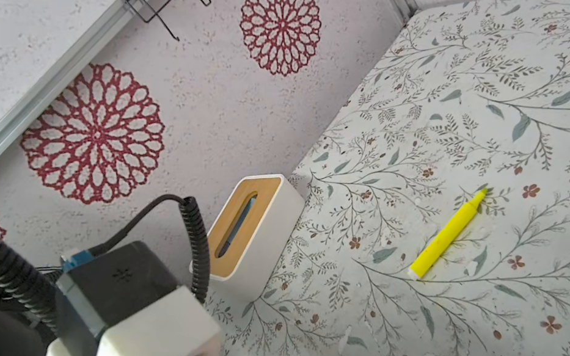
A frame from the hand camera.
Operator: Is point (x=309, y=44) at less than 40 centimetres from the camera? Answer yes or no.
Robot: no
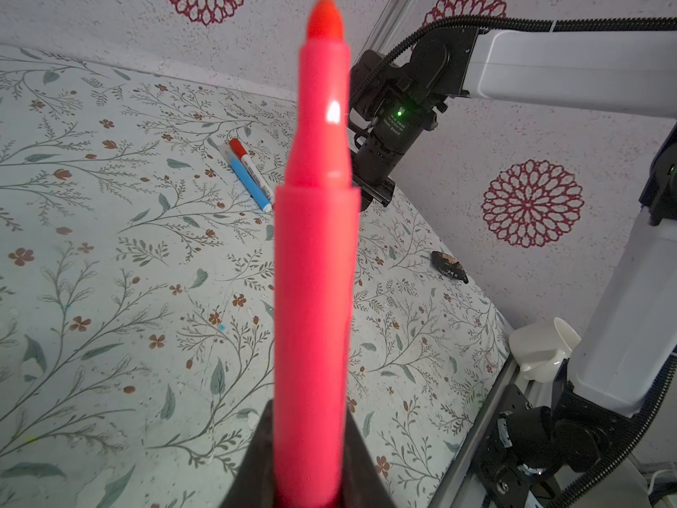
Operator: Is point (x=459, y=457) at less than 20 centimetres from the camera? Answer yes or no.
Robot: no
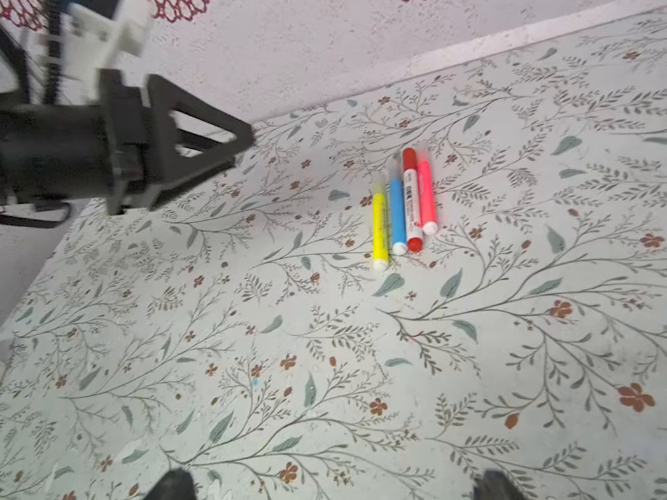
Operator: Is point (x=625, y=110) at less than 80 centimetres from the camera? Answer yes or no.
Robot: yes
